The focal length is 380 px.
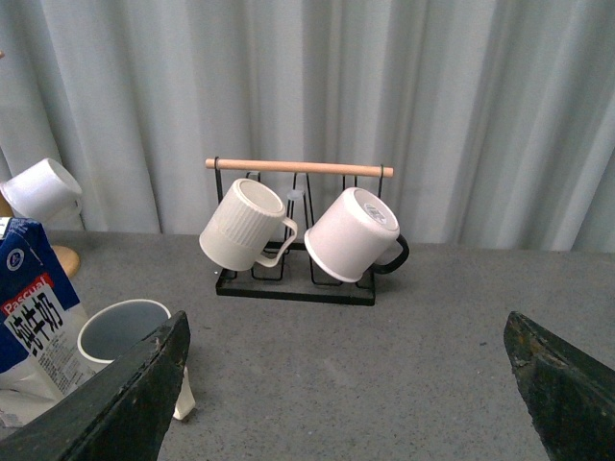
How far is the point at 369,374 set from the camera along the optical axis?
0.435 metres

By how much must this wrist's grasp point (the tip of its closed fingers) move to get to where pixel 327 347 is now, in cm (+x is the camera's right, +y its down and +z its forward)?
(1.6, 11.5, 36.9)

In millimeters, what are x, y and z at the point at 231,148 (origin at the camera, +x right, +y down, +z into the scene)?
(-124, -140, 618)

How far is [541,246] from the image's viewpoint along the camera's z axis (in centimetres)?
70.1

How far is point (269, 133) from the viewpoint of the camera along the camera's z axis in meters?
0.626

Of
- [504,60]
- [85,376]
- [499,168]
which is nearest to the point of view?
[85,376]

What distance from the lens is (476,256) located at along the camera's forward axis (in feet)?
2.172

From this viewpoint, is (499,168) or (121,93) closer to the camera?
(121,93)

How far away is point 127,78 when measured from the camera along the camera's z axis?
572 millimetres

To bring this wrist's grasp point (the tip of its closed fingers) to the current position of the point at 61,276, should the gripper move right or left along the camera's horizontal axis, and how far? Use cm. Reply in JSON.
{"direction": "left", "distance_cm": 22.2}

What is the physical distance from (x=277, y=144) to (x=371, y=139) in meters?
0.153

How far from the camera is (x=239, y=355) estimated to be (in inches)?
17.92

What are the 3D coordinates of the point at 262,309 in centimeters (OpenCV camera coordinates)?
(-6.2, 10.3, 52.8)

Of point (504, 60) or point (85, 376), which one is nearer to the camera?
point (85, 376)

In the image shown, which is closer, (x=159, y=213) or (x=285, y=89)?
(x=285, y=89)

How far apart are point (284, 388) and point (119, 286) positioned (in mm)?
311

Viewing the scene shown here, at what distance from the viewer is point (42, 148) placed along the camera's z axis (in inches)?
24.36

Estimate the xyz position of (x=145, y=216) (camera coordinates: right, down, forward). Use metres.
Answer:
(-0.295, -0.034, 0.692)

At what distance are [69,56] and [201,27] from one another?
191mm

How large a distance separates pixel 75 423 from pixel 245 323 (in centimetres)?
45.3

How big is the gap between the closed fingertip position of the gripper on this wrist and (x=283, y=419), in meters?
0.330

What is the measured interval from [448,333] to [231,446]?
0.295 meters

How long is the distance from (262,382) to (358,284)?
0.696ft

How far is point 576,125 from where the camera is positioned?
59.7 cm

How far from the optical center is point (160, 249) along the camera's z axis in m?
0.661

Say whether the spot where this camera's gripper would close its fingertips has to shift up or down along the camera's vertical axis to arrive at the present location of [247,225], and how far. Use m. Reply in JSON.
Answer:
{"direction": "up", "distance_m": 0.035}

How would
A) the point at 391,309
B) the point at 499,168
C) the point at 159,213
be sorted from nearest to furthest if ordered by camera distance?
1. the point at 391,309
2. the point at 499,168
3. the point at 159,213
